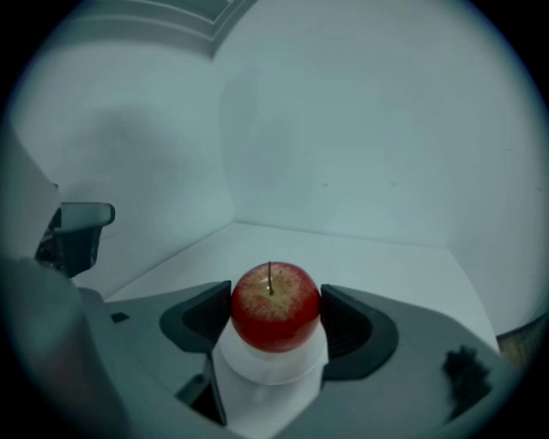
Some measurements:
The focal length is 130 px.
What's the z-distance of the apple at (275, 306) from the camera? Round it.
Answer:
7 cm.
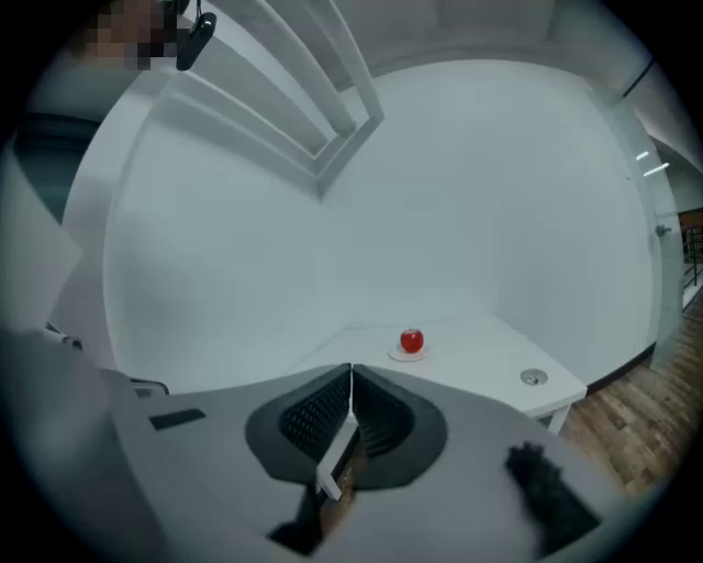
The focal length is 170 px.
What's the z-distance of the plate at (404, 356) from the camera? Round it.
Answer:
52 cm.
